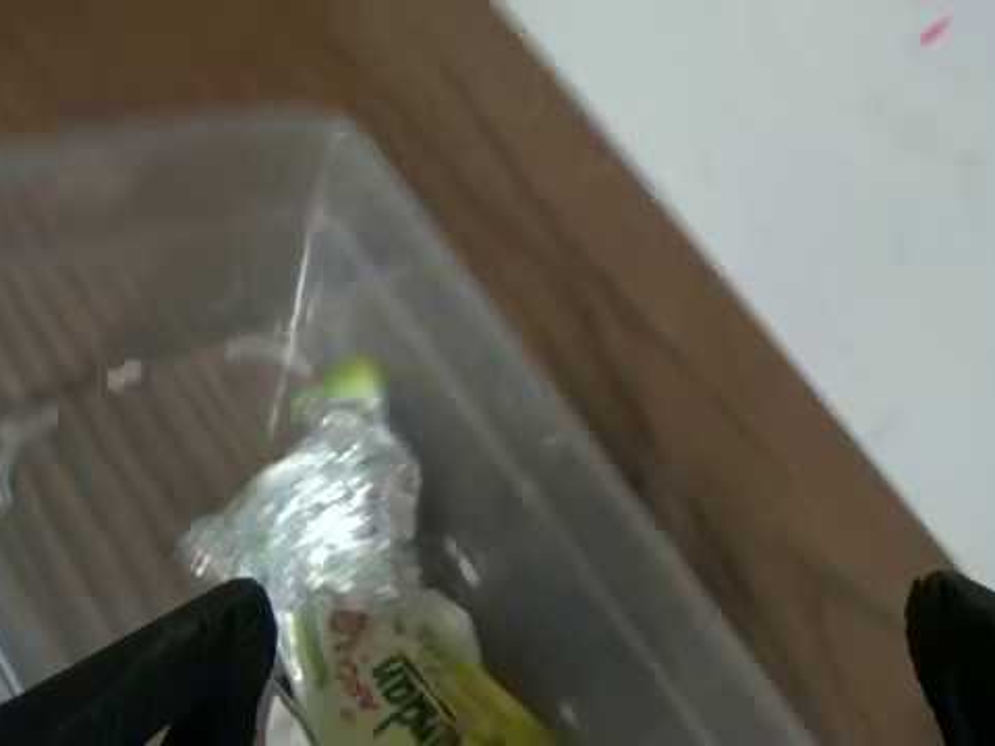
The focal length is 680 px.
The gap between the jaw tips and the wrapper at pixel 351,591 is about one hundred forty-five millimetres.
